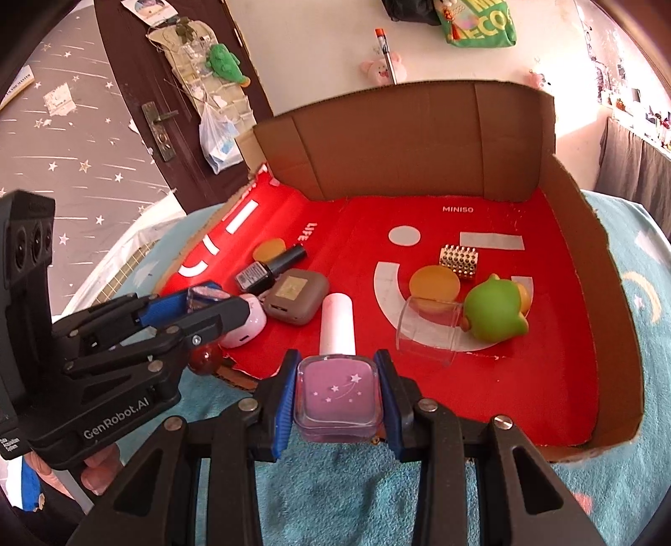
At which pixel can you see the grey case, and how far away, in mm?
(295, 295), 203 mm

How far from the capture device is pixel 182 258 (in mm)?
237

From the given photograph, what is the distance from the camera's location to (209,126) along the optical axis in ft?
2.55

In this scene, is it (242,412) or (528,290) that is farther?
(528,290)

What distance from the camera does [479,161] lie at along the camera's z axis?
0.22 m

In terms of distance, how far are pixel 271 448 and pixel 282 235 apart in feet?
0.90

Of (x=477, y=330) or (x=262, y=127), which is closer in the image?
(x=477, y=330)

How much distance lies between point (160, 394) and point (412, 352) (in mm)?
148

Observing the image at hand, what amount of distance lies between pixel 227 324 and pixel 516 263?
0.746 ft

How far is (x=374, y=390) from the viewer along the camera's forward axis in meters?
0.10

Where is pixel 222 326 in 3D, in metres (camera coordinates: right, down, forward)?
(-0.062, 0.018, 0.129)

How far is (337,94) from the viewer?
3.326 ft

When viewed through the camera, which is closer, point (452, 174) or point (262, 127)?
point (452, 174)

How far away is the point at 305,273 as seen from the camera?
21.8 cm

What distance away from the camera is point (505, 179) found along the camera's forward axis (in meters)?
0.21

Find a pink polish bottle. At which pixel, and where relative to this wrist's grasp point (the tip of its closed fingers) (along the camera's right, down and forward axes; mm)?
[336,396], offset (-1, 4, -35)

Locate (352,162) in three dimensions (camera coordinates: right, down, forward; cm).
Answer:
(2.0, -15.7, 28.4)

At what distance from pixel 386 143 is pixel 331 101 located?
78 millimetres

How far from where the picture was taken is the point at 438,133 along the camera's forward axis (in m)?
0.21
